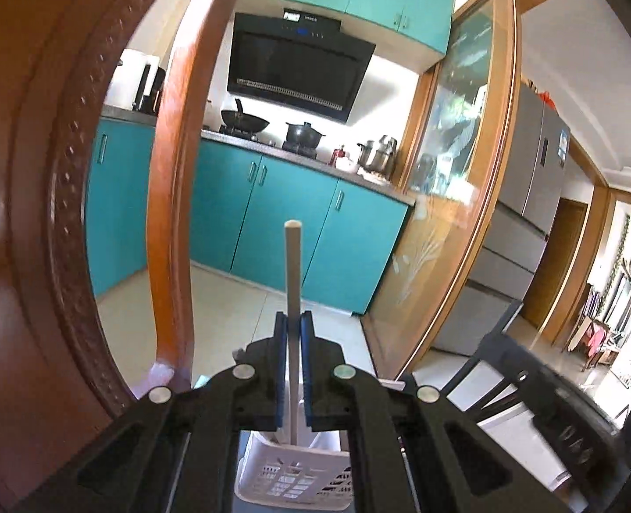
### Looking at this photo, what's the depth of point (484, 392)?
130.7 cm

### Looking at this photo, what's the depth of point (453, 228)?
100.0 cm

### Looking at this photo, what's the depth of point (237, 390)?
7.1 cm

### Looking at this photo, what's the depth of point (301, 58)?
140.0 cm

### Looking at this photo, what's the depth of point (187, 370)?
25.1 cm

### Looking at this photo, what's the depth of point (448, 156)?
118.1 cm

